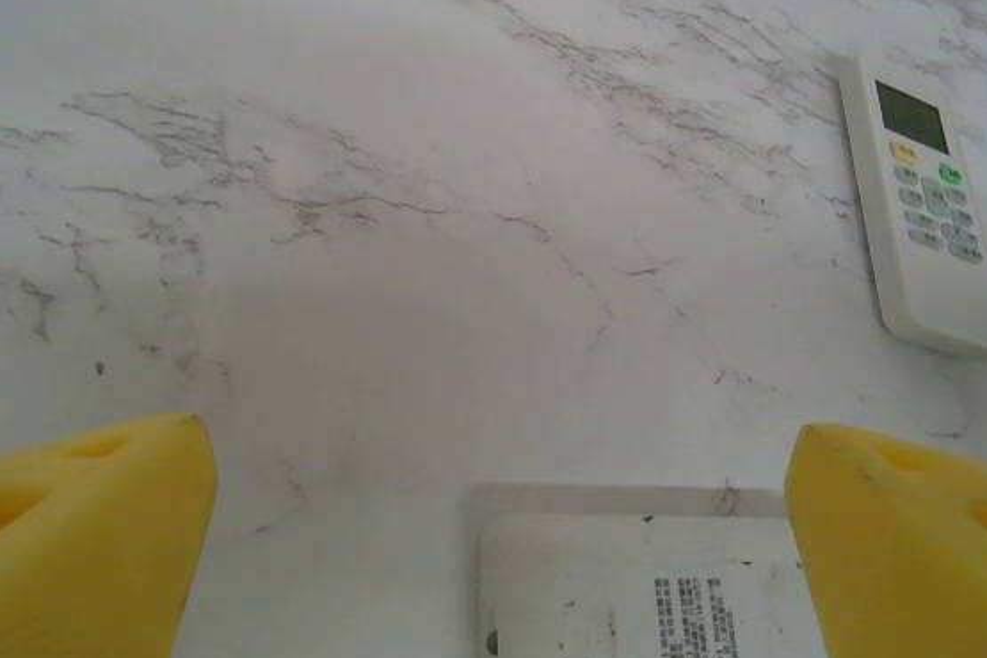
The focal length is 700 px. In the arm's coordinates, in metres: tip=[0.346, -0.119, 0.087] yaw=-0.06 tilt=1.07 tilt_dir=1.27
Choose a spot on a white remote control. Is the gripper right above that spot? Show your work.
White remote control: pixel (938, 290)
Going straight down, the gripper lands at: (367, 520)
Offset right in the image ~ 0.196 m
Offset up in the image ~ 0.087 m
Image right, in the arm's axes = (cos(yaw), sin(yaw)) = (cos(-0.06), sin(-0.06)) = (0.998, -0.060)
Image up, in the arm's axes = (-sin(yaw), cos(yaw)) = (0.060, 0.998)
Move = offset right * image right + offset up * image up = 0.196 * (0.998, -0.060) + 0.087 * (0.060, 0.998) = (0.201, 0.075) m
New position = tip + move = (0.346, -0.119) + (0.201, 0.075) = (0.547, -0.044) m
Length of the move = sqrt(0.201**2 + 0.075**2) = 0.215 m
Lined up (within 0.02 m)? 0.215 >= 0.02, so no
